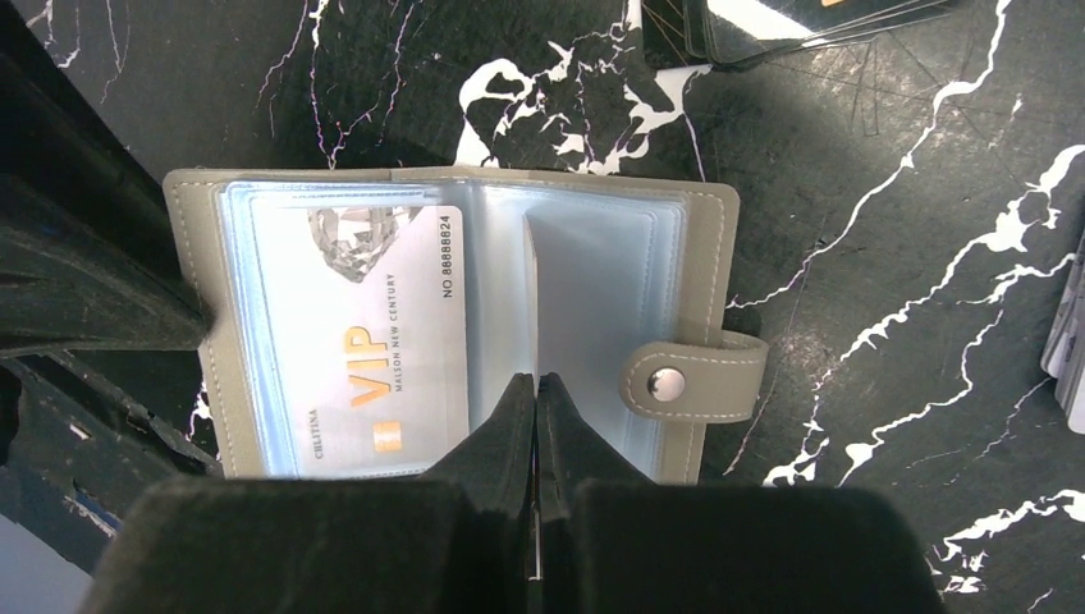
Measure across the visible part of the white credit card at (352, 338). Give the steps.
Real size ≈ 5.6 cm
Edge pixels: (272, 341), (465, 334)
Size in pixels = sqrt((465 - 272)^2 + (341 - 334)^2) = 193 px
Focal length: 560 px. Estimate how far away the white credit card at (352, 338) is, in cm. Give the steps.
Distance = focal length * real size / size in pixels = 560 * 5.6 / 193 = 16.2 cm
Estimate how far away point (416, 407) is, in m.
0.18
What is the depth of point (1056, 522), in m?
0.15
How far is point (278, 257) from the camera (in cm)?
15.4
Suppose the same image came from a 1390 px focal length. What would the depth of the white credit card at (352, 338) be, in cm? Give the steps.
Distance = focal length * real size / size in pixels = 1390 * 5.6 / 193 = 40.3 cm
